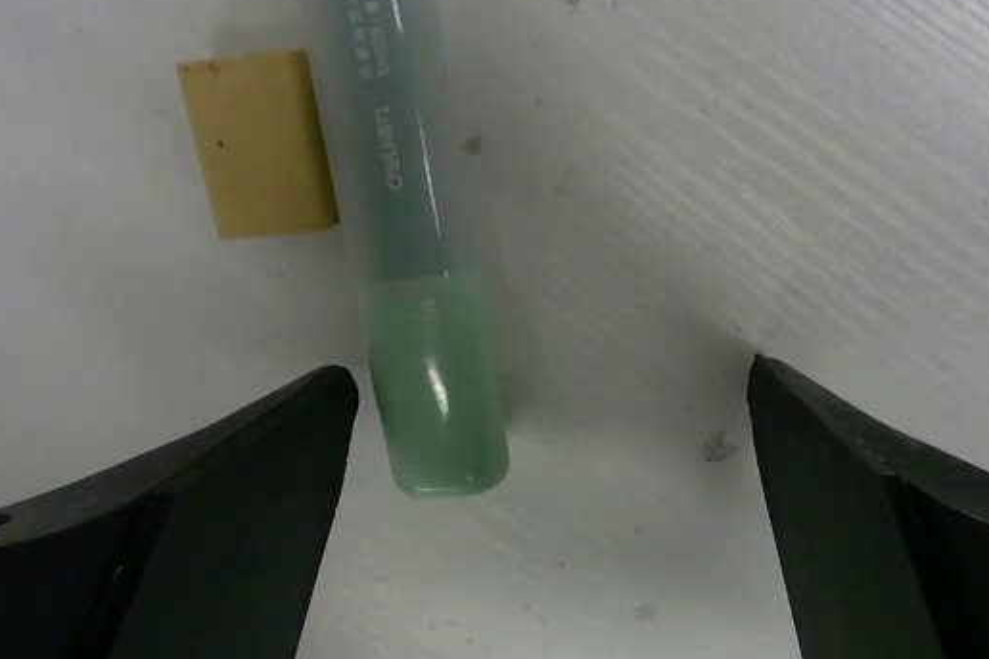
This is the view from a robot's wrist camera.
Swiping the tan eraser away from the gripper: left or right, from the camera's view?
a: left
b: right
a: left
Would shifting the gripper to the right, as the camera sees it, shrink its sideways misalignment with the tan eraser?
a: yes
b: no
b: no
